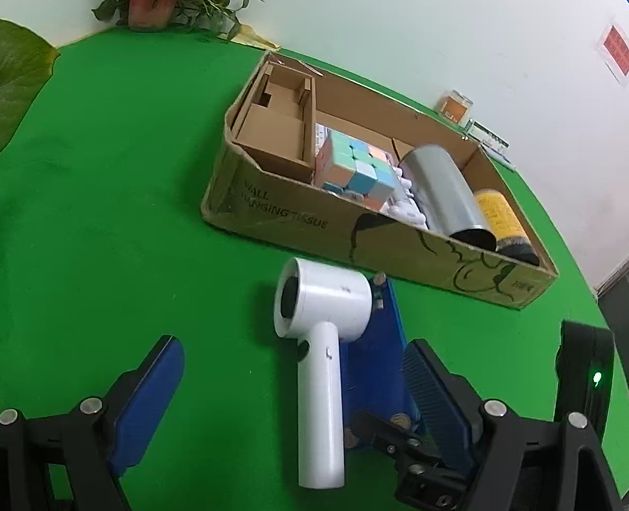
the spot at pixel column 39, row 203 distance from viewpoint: 19 cm
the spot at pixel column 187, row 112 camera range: 36 cm
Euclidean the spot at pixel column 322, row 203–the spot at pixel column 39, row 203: 24 cm
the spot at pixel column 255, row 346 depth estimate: 21 cm
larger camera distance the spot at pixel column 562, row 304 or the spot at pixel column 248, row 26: the spot at pixel column 248, row 26
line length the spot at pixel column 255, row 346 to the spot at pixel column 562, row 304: 55 cm
